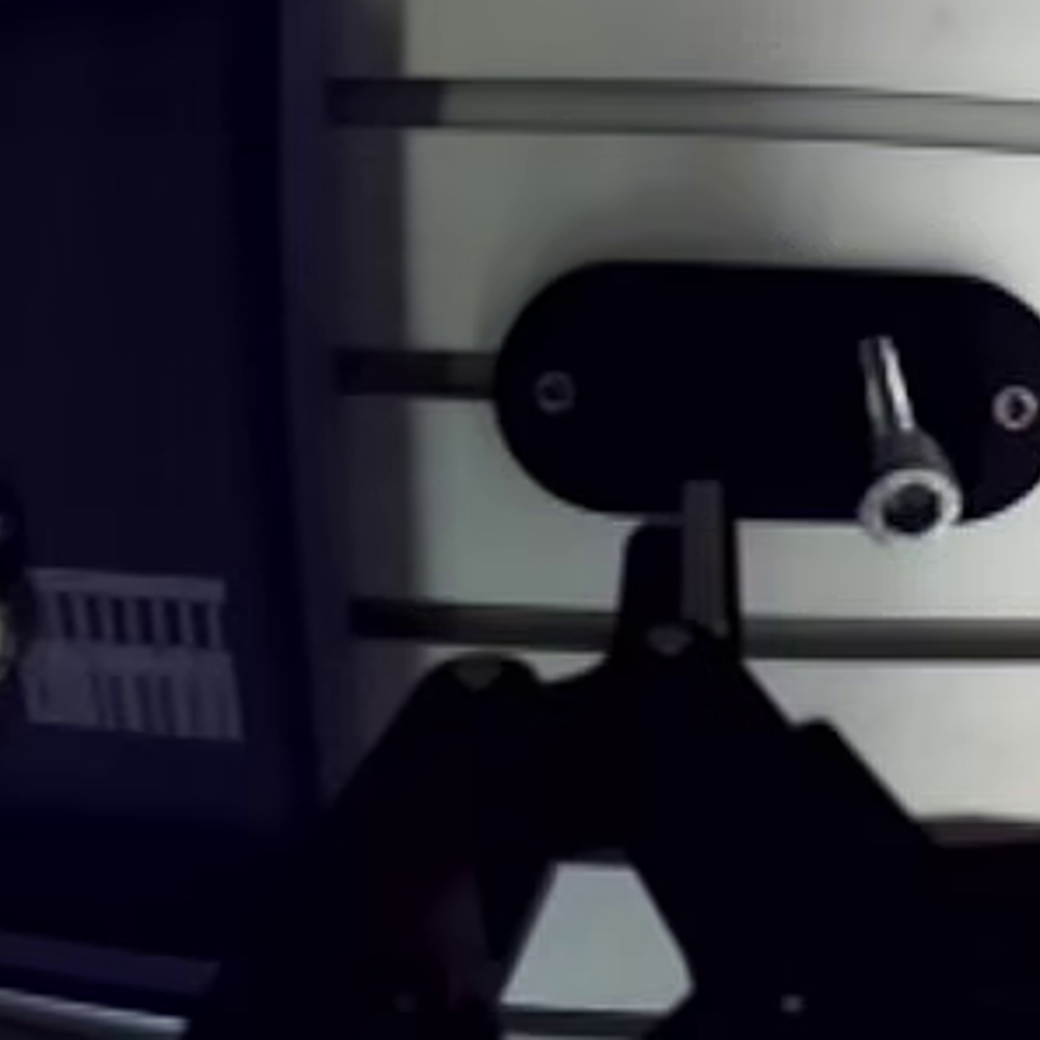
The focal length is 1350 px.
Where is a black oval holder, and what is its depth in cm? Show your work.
Pixel: (674, 379)
Opposite edges: (778, 520), (787, 271)
Size in the image = √((787 − 778)² + (520 − 271)²) = 249 px
Real size ≈ 4.4 cm
Distance = focal length × real size ÷ size in the image = 1350 × 4.4 ÷ 249 = 23.9 cm
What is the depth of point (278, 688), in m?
0.255
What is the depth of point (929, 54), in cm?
23.5
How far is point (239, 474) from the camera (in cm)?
24.6
